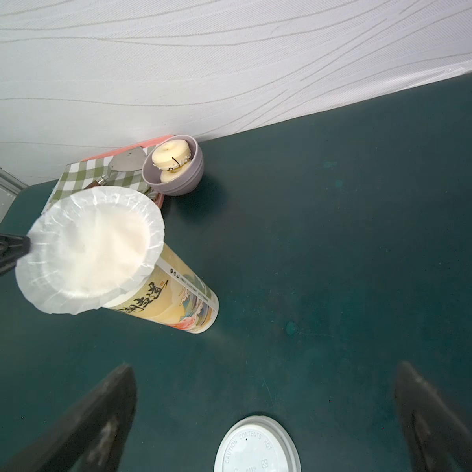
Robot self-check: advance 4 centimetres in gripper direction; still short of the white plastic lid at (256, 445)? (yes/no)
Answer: Yes
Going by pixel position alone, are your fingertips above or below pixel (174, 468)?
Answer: Above
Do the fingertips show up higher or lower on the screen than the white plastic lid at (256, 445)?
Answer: Higher
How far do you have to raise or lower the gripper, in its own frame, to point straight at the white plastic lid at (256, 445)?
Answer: Down 22.3 centimetres
